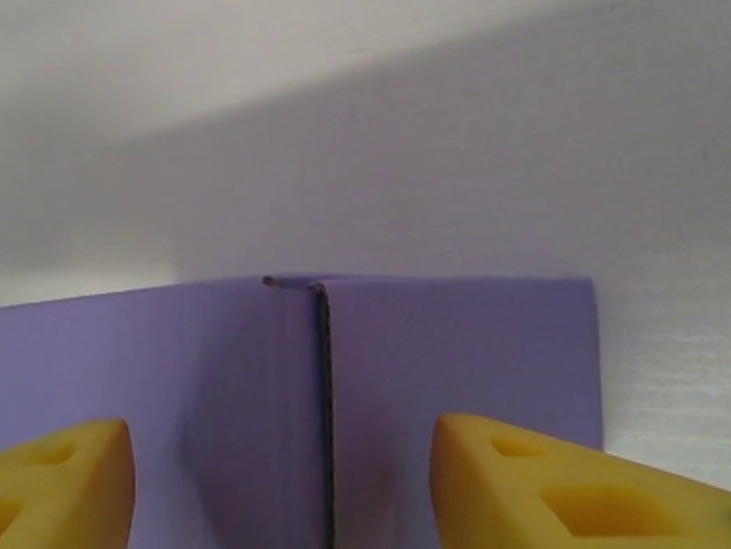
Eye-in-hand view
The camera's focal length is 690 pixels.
What planar move lines the claw up with the purple paper box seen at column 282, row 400, no forward motion? (in centimeters)

right: 0.0 centimeters, up: 1.2 centimeters

Report the depth value at the purple paper box. (in centimeters)

8.6 centimeters

